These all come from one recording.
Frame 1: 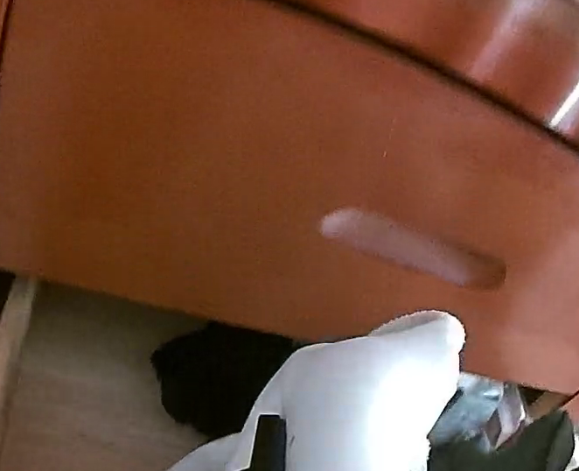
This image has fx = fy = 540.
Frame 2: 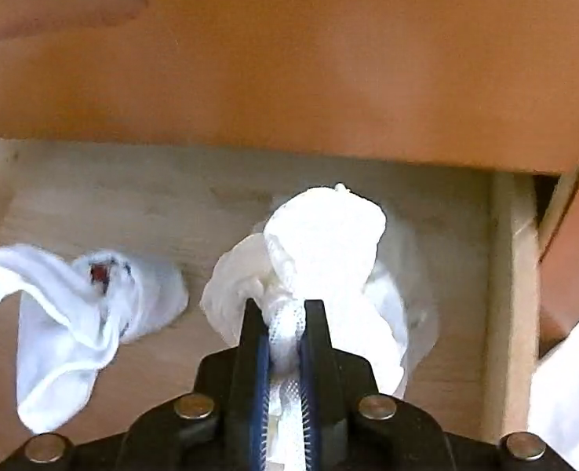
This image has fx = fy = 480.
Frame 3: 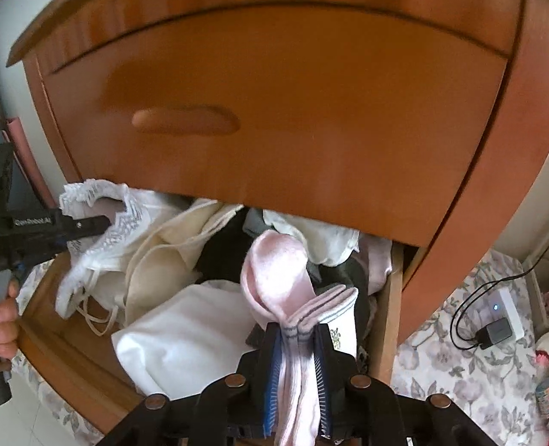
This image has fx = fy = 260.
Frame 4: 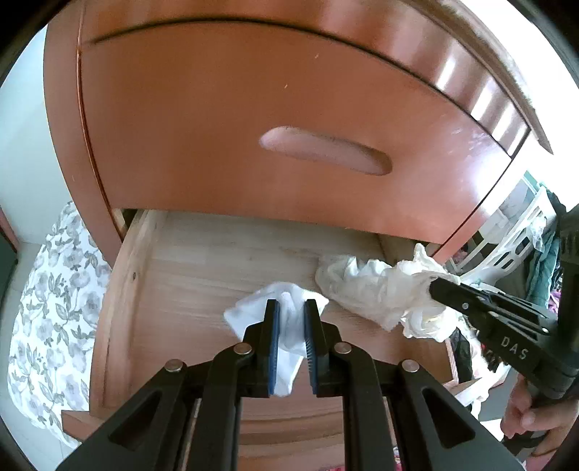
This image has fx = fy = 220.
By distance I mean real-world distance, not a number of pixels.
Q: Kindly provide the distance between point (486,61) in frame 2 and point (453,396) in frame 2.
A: Looks like 16.2 cm.
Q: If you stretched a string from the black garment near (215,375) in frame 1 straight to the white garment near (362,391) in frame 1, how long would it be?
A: Estimated: 21.0 cm.
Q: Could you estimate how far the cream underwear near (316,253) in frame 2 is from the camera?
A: Approximately 13.2 cm.
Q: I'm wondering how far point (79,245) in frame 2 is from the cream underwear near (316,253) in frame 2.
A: My estimate is 23.3 cm.
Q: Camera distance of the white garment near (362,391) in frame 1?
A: 10.5 cm from the camera.
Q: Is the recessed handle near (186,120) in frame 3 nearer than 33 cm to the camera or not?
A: yep
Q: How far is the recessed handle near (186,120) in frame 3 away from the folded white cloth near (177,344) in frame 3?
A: About 14.8 cm apart.
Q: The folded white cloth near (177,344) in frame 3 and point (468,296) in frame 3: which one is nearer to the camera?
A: The folded white cloth near (177,344) in frame 3 is nearer the lens.
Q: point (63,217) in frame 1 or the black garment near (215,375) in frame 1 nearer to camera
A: Point (63,217) in frame 1, by the look of it.
